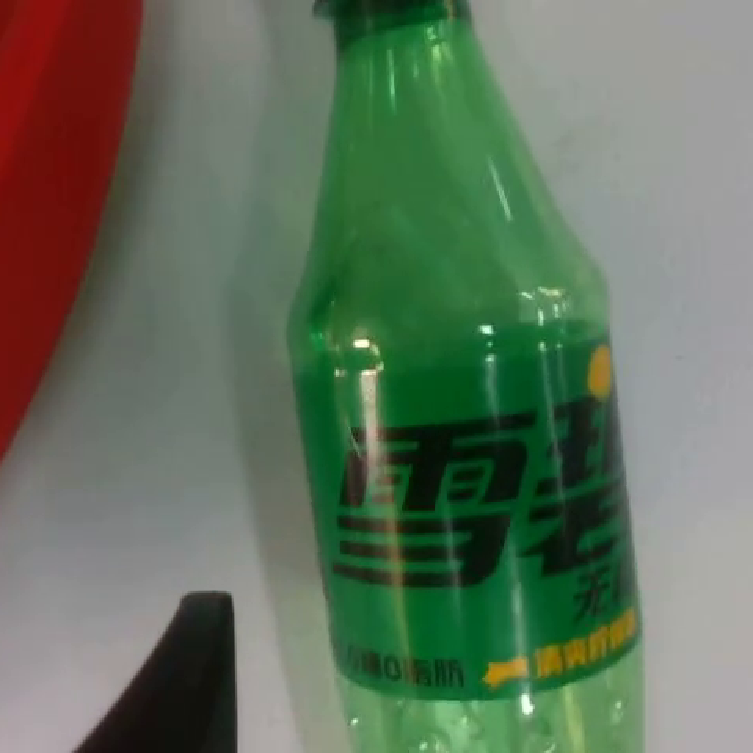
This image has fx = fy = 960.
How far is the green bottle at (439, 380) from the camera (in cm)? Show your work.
Physical size ~ 5.8 cm
Edges: (296, 396), (611, 362)
Size in the image = sqrt((611 - 296)**2 + (396 - 362)**2) = 317 px
Depth = focal length * physical size / size in the image = 960 * 5.8 / 317 = 17.6 cm
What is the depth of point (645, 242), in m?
0.223
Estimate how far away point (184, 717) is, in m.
0.086
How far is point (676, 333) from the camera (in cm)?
22.6
